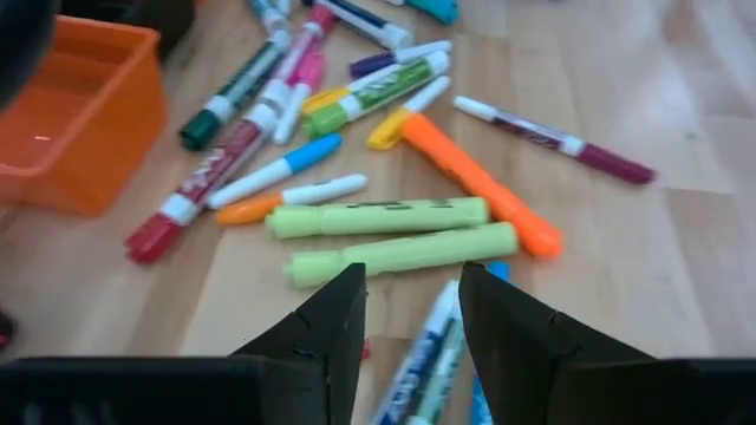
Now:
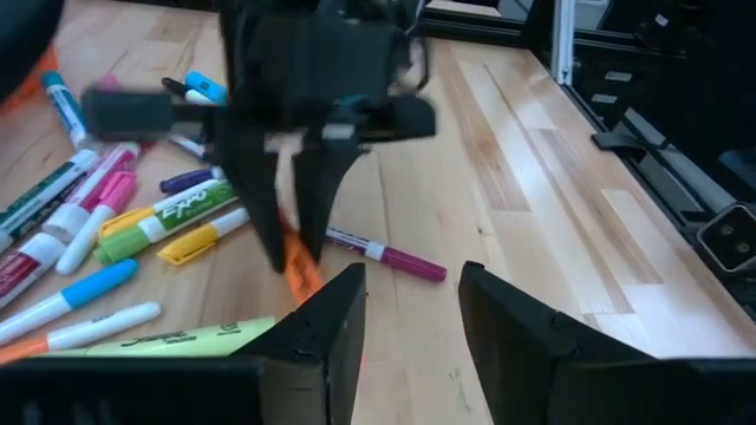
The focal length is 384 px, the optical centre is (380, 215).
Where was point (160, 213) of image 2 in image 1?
[356, 92]
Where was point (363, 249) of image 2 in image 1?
[558, 143]
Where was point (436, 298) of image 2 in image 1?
[638, 199]
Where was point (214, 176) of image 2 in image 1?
[397, 60]
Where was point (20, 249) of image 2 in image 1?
[245, 117]
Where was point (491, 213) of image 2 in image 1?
[703, 118]
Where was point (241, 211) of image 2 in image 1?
[430, 97]
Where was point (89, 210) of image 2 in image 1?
[292, 87]
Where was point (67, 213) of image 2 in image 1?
[277, 87]
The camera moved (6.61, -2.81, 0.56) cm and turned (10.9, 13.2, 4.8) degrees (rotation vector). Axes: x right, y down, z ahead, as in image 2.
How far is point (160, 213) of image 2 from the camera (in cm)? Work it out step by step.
In image 1: (356, 92)
Lens distortion: small
Without the rotation = (356, 92) rotated by (-10.9, -13.2, -4.8) degrees = (260, 172)
Parallax in x = 260 - 160 = 100 px
Pixels from centre = 260 - 380 = -120 px
Depth = (focal length × move right - pixels from centre × move ahead) / parallax = (384 × 6.61 - (-120) × 0.56) / 100 = (2538.24 - (-67.2)) / 100 = 2605.44 / 100 = 26.1 cm
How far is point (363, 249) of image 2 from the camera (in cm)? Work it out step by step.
In image 1: (558, 143)
Lens distortion: small
Without the rotation = (558, 143) rotated by (-10.9, -13.2, -4.8) degrees = (454, 210)
Parallax in x = 454 - 363 = 91 px
Pixels from centre = 454 - 380 = 74 px
Depth = (focal length × move right - pixels from centre × move ahead) / parallax = (384 × 6.61 - 74 × 0.56) / 91 = (2538.24 - 41.44) / 91 = 2496.8 / 91 = 27.4 cm
